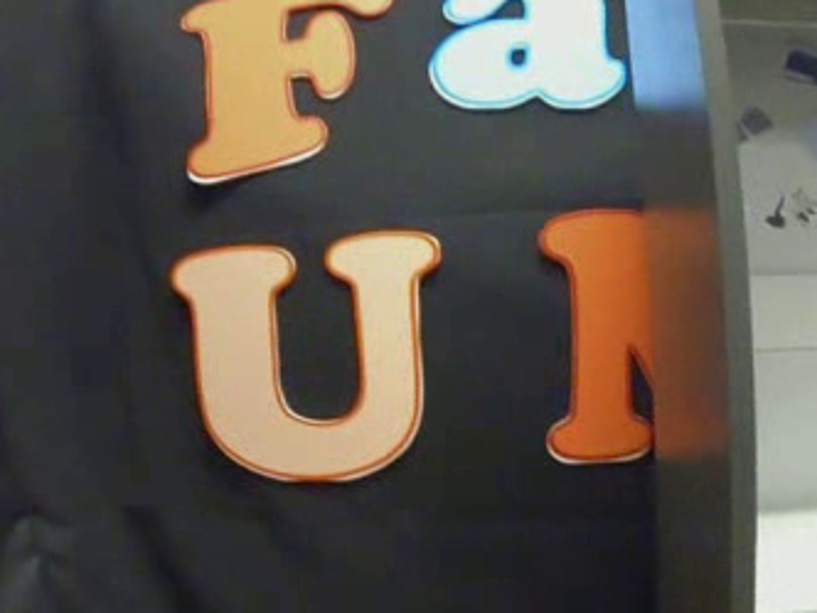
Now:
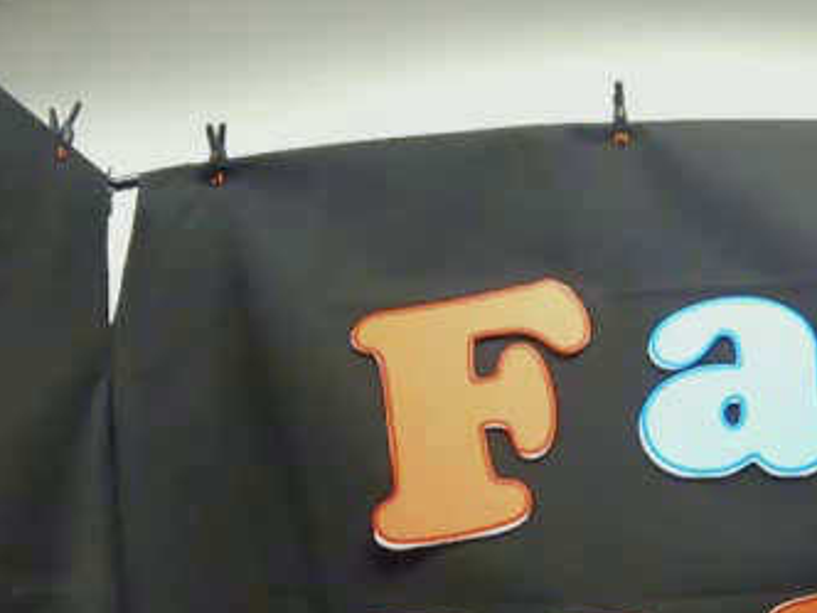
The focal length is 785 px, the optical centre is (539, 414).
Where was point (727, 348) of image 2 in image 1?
[516, 6]
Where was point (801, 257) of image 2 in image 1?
out of view
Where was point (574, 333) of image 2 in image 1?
[377, 1]
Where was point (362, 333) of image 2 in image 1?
[190, 17]
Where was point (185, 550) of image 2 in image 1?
[29, 223]
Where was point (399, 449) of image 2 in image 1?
[214, 101]
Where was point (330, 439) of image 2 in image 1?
[158, 110]
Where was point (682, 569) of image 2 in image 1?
[465, 189]
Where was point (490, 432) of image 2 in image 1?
[295, 80]
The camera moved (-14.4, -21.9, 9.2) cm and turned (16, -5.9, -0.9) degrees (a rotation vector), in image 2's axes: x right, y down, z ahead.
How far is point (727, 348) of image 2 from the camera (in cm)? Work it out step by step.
Same point in image 1: (516, 6)
Lens distortion: too large to triangulate
Estimated depth ~ 87.8 cm
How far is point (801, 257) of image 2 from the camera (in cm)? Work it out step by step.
Same point in image 1: out of view, so can't triangulate
Estimated depth ~ 90.7 cm
